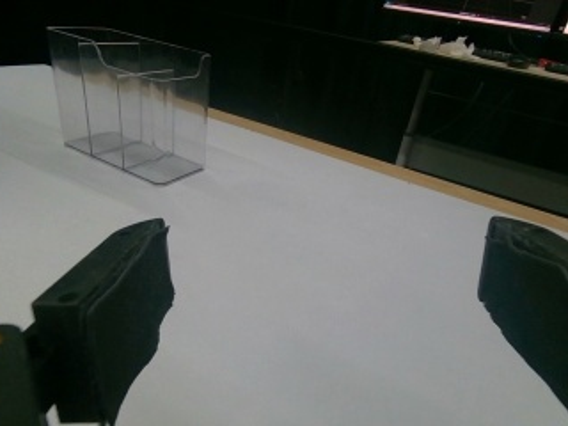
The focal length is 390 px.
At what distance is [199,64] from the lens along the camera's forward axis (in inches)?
12.17

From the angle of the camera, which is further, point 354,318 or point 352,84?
point 352,84

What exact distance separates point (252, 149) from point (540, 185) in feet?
5.050

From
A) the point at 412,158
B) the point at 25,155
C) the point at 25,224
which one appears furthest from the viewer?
the point at 412,158

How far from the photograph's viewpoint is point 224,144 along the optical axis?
42.5 cm

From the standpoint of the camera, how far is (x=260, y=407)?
0.533 ft

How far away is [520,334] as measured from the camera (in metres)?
0.078

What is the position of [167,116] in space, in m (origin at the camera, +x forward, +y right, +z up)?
(0.308, -0.092, 0.077)

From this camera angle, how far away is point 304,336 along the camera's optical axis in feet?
0.657

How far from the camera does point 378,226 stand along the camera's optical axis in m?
0.315

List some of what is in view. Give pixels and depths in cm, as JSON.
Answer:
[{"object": "container", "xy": [130, 107], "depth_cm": 29.7}]

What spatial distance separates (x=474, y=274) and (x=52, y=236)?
28.4 centimetres

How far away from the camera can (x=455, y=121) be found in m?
1.665

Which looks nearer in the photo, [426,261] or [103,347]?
[103,347]

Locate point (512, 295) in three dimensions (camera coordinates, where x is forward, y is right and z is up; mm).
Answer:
(81, 48, -18)

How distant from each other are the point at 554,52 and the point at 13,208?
1.653m

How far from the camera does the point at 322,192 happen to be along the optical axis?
13.90 inches

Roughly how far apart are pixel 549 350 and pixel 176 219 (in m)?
0.246
